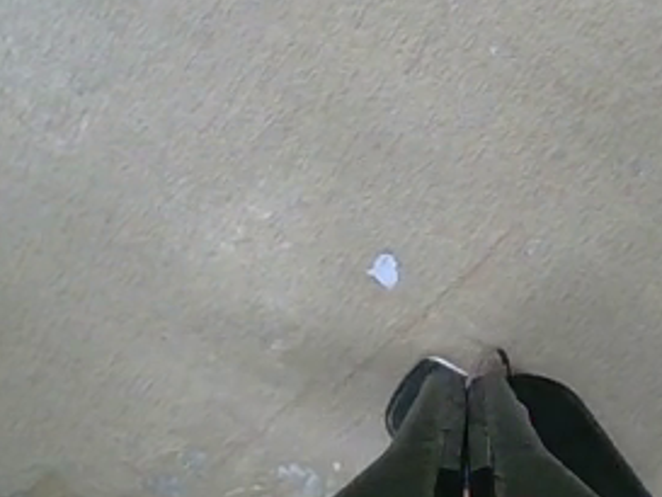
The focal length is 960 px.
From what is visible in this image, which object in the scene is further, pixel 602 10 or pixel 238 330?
pixel 238 330

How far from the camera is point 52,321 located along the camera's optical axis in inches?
6.67

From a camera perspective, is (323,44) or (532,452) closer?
(532,452)

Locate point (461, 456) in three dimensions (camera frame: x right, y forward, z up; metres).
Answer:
(0.015, 0.106, -0.024)

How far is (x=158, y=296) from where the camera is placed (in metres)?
0.166

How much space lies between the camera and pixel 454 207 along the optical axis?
6.16 inches

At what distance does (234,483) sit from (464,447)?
78 millimetres

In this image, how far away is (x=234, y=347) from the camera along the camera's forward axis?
168 mm

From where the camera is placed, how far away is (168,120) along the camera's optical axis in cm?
15.6

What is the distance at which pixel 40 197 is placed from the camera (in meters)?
0.162

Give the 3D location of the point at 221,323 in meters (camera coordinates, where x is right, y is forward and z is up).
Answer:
(-0.018, 0.167, -0.013)

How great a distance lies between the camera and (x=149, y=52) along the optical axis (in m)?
0.153

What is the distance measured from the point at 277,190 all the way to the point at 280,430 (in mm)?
44

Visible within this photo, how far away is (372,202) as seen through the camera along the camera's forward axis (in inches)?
6.20

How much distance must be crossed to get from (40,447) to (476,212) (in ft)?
0.291

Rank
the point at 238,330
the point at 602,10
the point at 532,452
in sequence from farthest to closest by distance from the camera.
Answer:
the point at 238,330
the point at 602,10
the point at 532,452

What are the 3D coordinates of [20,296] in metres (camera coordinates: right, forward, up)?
(-0.051, 0.168, -0.008)

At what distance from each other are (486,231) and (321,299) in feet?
0.099

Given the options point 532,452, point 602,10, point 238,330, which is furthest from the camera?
point 238,330

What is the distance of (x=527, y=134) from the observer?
151mm

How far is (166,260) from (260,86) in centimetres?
3.4

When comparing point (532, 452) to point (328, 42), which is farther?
point (328, 42)
